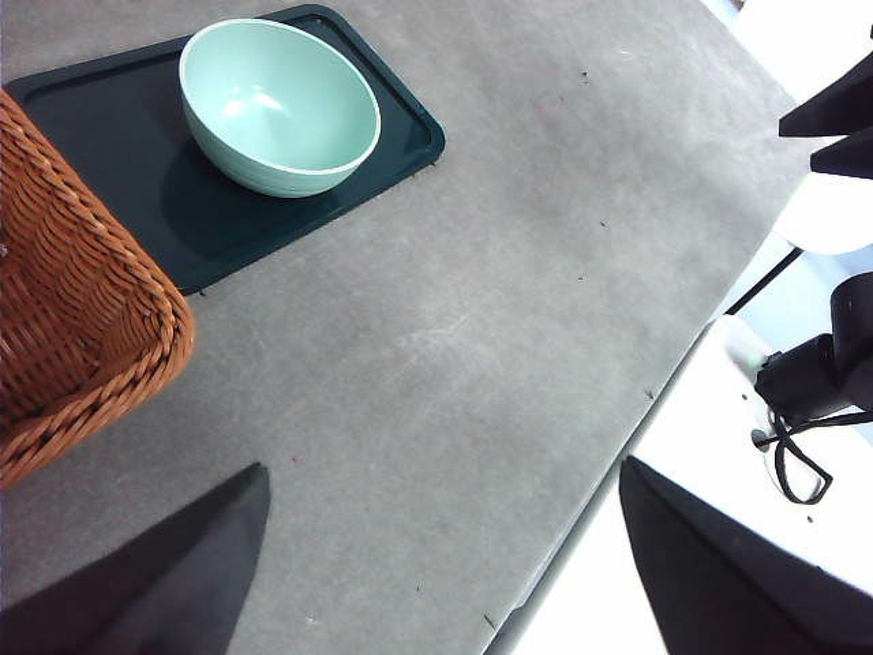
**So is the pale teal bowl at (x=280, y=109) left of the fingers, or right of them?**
left

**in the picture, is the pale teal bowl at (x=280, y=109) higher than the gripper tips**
yes

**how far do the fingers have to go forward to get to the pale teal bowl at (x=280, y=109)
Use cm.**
36.3 cm

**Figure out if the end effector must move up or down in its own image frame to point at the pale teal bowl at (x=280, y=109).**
up

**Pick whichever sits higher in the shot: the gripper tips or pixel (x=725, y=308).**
pixel (x=725, y=308)

